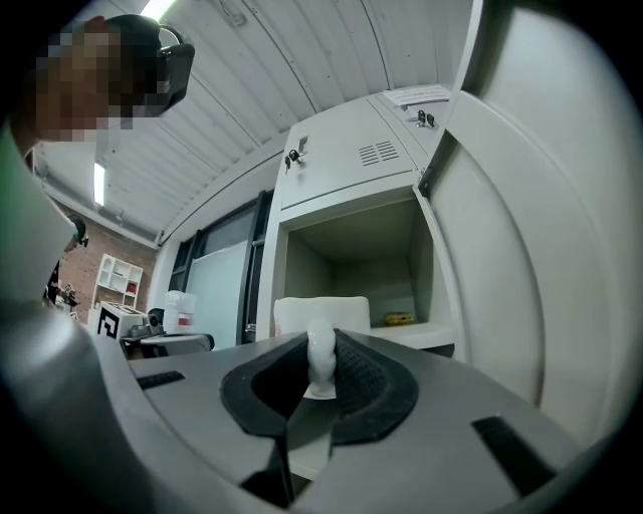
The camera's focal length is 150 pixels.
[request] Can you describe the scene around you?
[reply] I'm facing a pale metal locker unit with one compartment open, and my gripper's dark jaws are closed on a white object in front of it. A person wearing something dark on their head is at the left. Behind them are a brick wall, a white shelving unit and strip lights on a pale ceiling.
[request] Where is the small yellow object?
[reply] Inside the open locker compartment.
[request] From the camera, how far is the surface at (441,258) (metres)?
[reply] 0.152
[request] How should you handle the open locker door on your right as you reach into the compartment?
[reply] Keep clear of the door and move straight in through the opening so you don't knock it.
